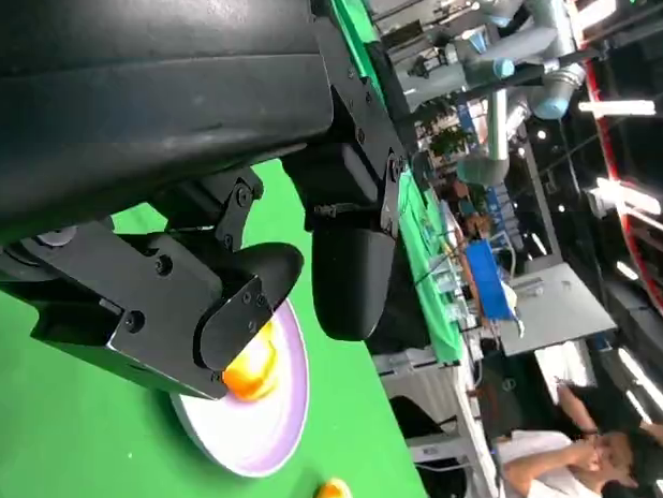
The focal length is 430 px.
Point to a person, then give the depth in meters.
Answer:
(577, 455), 1.284 meters

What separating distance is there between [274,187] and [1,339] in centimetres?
41.5

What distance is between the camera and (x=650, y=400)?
14.248 feet

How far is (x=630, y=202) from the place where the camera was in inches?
199.58

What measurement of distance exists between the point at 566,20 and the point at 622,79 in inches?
168.14

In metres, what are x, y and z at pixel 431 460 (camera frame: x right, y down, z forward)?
(0.325, 0.691, 1.359)

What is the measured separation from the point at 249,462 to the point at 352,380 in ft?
0.992

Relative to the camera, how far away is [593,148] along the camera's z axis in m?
5.397

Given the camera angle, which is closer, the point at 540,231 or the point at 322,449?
the point at 322,449

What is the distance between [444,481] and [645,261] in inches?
211.69

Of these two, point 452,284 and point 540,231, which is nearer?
point 452,284

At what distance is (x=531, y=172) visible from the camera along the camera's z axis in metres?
5.606

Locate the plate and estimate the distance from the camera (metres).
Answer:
(274, 428), 0.385 metres

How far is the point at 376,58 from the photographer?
3.970 ft

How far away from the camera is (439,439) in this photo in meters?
1.326

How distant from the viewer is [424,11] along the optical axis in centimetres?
370.4

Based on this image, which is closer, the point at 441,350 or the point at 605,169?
the point at 441,350

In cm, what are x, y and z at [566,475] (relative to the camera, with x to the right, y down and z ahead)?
(74.9, 72.6, 131.6)

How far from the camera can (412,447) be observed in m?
1.340
